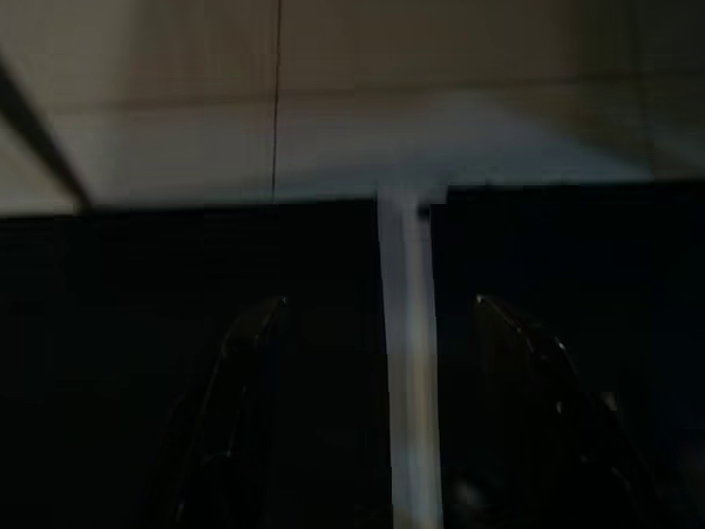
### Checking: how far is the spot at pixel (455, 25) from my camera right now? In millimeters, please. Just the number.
863

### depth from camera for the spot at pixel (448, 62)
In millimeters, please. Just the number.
849

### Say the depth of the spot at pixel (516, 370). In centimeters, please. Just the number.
8.9

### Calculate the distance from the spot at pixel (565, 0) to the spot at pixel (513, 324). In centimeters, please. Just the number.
99.9

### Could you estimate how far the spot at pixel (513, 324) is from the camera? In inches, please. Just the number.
3.7

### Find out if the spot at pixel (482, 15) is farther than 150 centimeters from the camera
Nope

